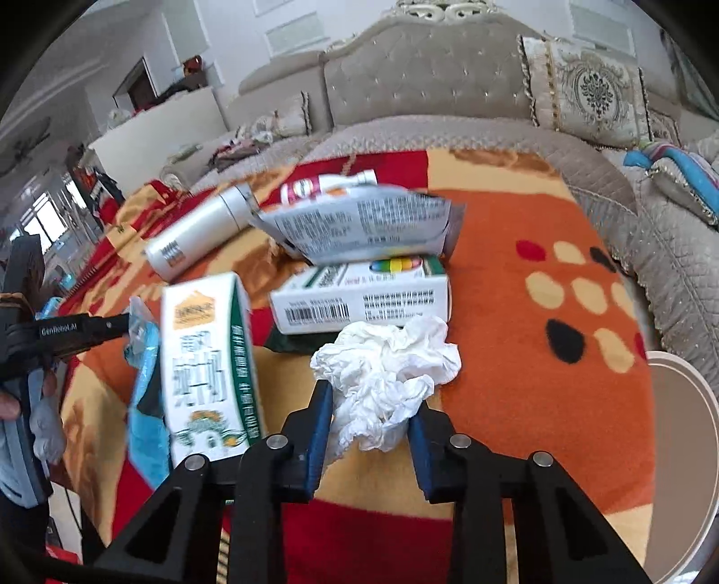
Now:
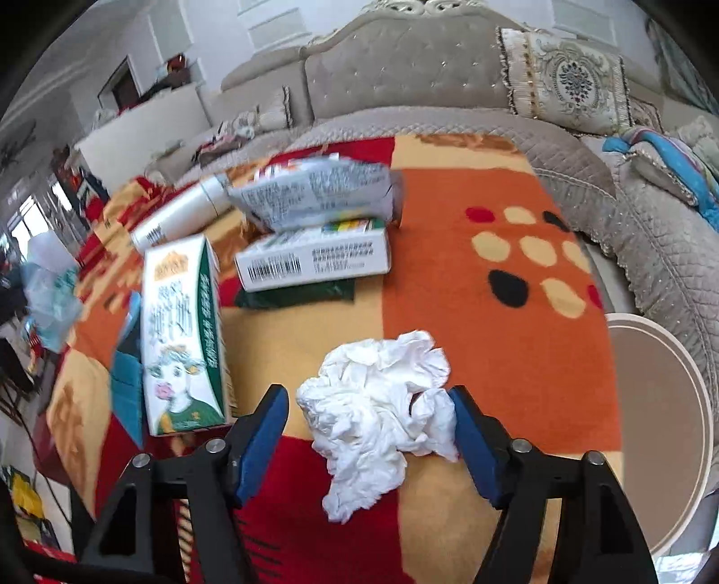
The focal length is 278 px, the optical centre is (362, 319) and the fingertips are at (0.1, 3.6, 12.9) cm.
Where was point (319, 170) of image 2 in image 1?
[370, 199]
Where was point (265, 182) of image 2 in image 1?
[304, 208]
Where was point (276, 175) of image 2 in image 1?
[318, 201]
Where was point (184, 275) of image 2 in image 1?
[212, 325]
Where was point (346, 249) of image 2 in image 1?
[403, 297]
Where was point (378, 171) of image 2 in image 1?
[439, 206]
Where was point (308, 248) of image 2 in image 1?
[358, 292]
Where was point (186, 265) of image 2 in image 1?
[214, 311]
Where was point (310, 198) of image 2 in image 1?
[357, 231]
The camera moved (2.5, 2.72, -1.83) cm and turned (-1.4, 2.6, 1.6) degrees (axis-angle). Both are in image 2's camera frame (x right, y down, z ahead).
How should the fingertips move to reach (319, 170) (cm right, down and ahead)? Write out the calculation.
Match in image 1: (370, 199)
Lens distortion: too large to triangulate
Estimated depth ≈ 16.7 cm
Right of the camera ≈ -2.9 cm
Down from the camera ≈ -10.1 cm
From the fingertips = (right, down, depth) − fingertips = (-2.9, -10.1, 16.7) − (0.1, 3.6, 12.9) = (-3.0, -13.7, 3.8) cm
Is that point where the fingertips would close? no
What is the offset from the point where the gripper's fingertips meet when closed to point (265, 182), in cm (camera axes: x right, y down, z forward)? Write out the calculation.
Match in image 1: (304, 208)
Lens distortion: too large to triangulate
Estimated depth ≈ 17.3 cm
Right of the camera ≈ -6.9 cm
Down from the camera ≈ -9.8 cm
From the fingertips = (right, down, depth) − fingertips = (-6.9, -9.8, 17.3) − (0.1, 3.6, 12.9) = (-7.0, -13.4, 4.4) cm
Is that point where the fingertips would close? no
